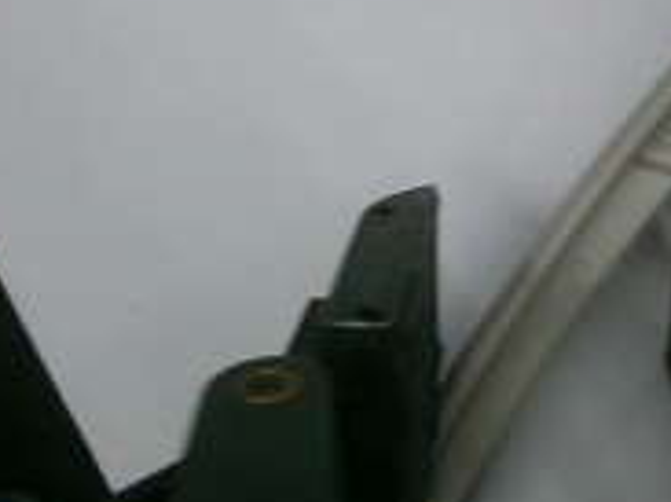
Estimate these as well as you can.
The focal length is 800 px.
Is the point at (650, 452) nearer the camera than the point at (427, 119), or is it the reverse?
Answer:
Of the two, the point at (650, 452) and the point at (427, 119), the one nearest the camera is the point at (650, 452).
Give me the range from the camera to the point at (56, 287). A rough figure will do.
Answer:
The point at (56, 287) has a depth from the camera of 134 mm.
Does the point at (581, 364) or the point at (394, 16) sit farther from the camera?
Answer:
Of the two, the point at (581, 364) and the point at (394, 16), the farther is the point at (394, 16).
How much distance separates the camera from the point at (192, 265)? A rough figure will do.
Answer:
The depth at the point at (192, 265) is 129 mm.
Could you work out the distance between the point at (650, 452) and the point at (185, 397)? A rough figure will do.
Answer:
A straight line from the point at (650, 452) to the point at (185, 397) would be 66 mm long.
